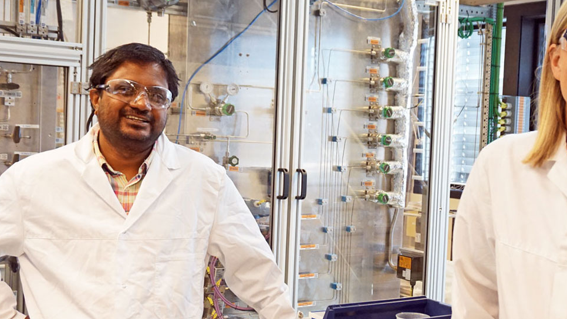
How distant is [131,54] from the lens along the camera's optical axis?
2.00 metres

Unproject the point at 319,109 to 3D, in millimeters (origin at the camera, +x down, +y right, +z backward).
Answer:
(-255, 187, -3923)

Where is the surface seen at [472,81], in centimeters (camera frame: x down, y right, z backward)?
(-65, 157, -626)

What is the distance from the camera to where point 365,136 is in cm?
408

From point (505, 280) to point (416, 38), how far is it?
3065mm

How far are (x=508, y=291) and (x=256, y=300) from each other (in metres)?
0.96

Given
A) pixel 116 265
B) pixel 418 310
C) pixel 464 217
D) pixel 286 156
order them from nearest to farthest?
1. pixel 464 217
2. pixel 116 265
3. pixel 418 310
4. pixel 286 156

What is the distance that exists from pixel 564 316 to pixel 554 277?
6 centimetres

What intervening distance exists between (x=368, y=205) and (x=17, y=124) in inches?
73.0

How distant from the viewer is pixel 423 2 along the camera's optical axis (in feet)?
13.7

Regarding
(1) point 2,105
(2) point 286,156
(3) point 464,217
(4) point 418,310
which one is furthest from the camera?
(2) point 286,156

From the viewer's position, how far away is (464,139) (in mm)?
6176

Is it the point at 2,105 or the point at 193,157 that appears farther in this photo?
the point at 2,105

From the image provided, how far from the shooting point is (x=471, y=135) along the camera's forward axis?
20.0 ft

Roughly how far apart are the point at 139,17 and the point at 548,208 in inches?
101

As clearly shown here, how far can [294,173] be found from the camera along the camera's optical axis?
12.3ft

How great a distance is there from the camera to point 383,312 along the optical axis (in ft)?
7.20

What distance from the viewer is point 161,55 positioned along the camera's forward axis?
2.08 metres

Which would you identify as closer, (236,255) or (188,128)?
(236,255)

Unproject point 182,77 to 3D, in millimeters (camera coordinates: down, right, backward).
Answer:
(-382, -470, -3610)

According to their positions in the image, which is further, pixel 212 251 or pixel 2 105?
pixel 2 105

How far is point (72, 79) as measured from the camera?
10.5 feet

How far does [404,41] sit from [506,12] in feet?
7.22
